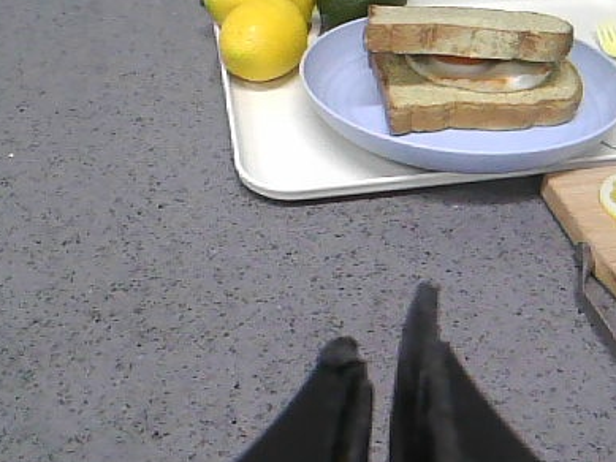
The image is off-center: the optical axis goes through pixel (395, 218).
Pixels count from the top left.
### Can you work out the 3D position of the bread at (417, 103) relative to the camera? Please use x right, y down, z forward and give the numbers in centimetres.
(1.4, -7.4, 50.4)

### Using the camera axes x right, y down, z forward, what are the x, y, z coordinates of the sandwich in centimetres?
(3.8, -10.1, 52.1)

